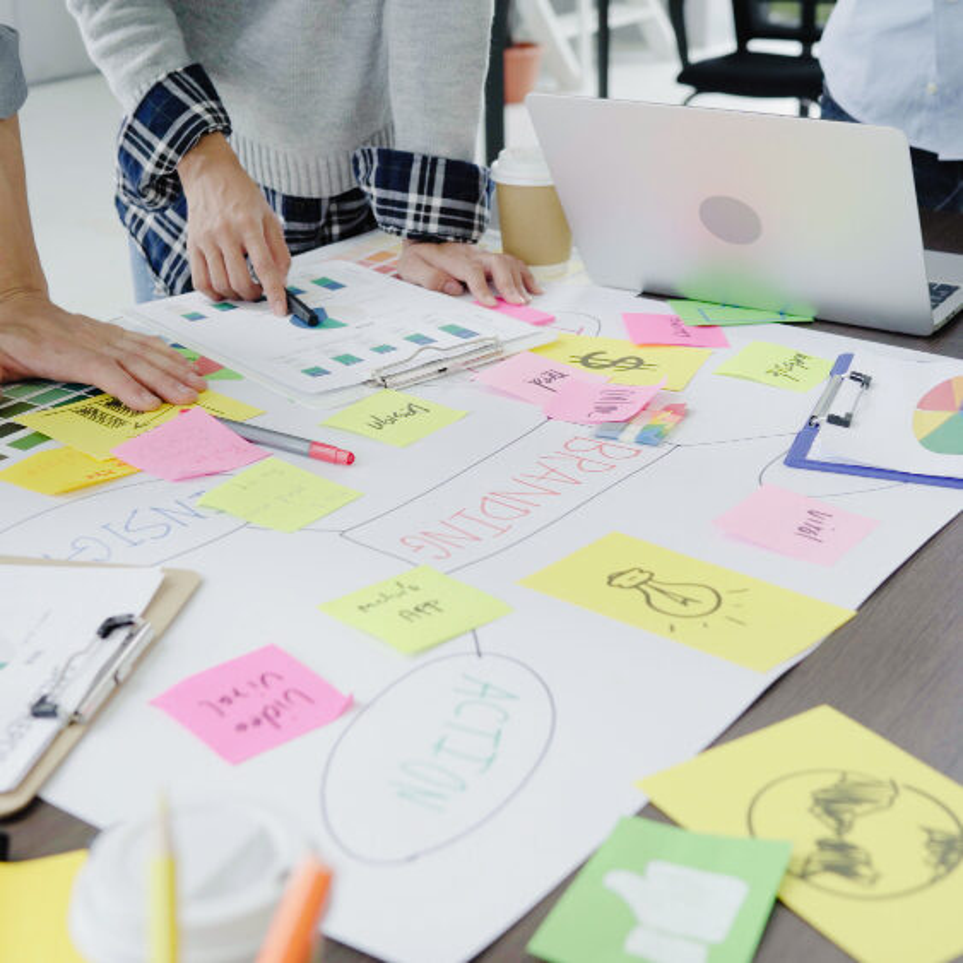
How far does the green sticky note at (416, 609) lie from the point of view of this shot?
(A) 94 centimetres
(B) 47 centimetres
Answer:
A
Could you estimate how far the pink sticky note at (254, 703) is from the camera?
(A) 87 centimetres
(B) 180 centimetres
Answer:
A
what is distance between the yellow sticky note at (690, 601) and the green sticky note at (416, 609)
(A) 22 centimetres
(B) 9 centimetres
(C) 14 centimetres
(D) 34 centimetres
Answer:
C
